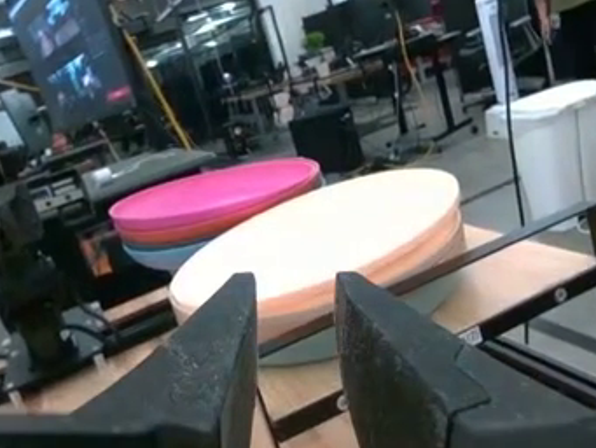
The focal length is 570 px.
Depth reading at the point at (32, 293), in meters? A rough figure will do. Somewhere near 0.7 m.
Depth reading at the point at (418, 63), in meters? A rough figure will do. Somewhere near 3.9 m.
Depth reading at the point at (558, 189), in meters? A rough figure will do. Somewhere near 2.4 m.
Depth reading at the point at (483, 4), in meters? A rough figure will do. Somewhere near 3.5 m.
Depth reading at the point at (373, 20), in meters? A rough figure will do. Somewhere near 4.0 m.
